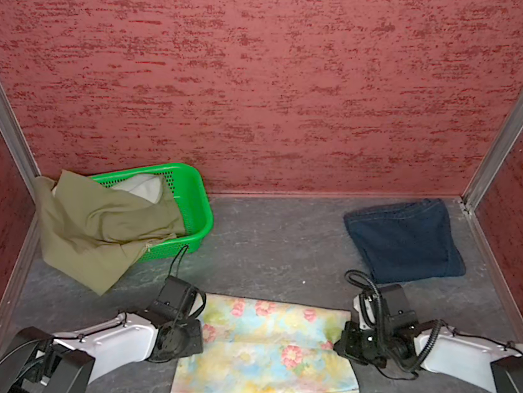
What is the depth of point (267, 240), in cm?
115.2
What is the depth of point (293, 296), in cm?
104.4
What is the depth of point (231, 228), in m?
1.17
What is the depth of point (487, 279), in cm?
109.2
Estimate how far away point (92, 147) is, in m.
1.15
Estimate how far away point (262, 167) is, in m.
1.19
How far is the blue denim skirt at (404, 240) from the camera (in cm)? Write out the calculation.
True size ≈ 22.1 cm
Edges: (357, 246), (451, 235)
Size in pixels = √((451 - 357)² + (246 - 235)²) = 95 px
Focal length ≈ 450 px
Depth = focal length × true size / size in pixels = 450 × 22.1 / 95 = 104.7 cm
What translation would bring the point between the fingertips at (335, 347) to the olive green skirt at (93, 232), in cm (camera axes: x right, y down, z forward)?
-57.3, -24.8, 18.7
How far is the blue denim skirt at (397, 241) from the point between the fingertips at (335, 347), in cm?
34.1
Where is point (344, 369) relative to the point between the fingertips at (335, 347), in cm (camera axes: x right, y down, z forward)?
0.5, 2.9, -6.1
